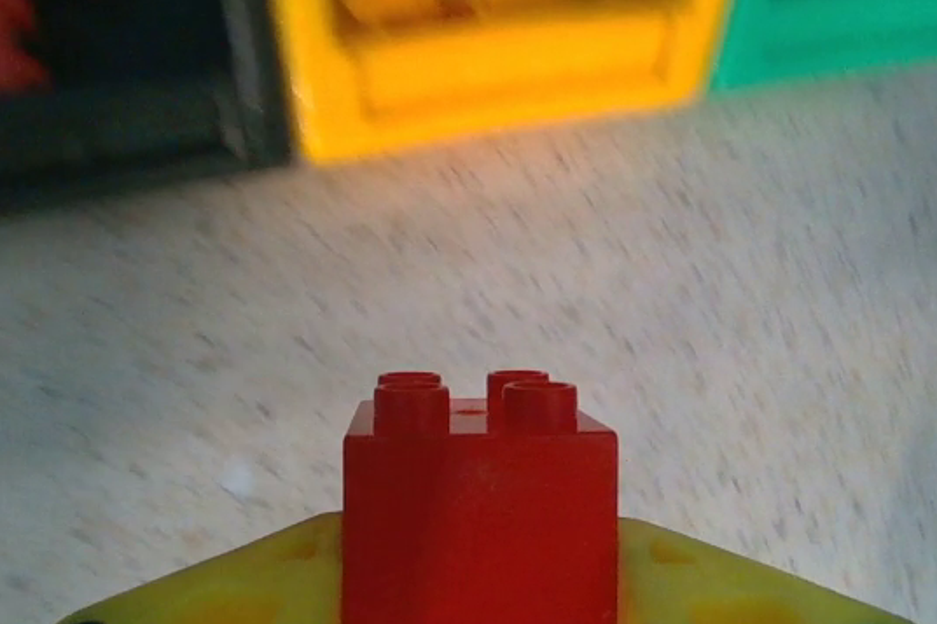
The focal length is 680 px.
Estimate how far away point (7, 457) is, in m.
0.171
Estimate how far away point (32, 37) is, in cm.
15.9
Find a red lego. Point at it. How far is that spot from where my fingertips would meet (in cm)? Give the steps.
Where the fingertips would meet: at (481, 556), depth ≈ 9.3 cm
Red lego: at (474, 499), depth ≈ 7.4 cm
Ahead = object depth - fingertip depth = 7.4 - 9.3 = -1.9 cm
Right of the fingertips ≈ -0.1 cm
Down from the fingertips ≈ -1.3 cm
Distance = sqrt(ahead^2 + right^2 + down^2) = sqrt((-1.9)^2 + (-0.1)^2 + (-1.3)^2) = 2.3 cm
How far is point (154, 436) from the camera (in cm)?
18.0
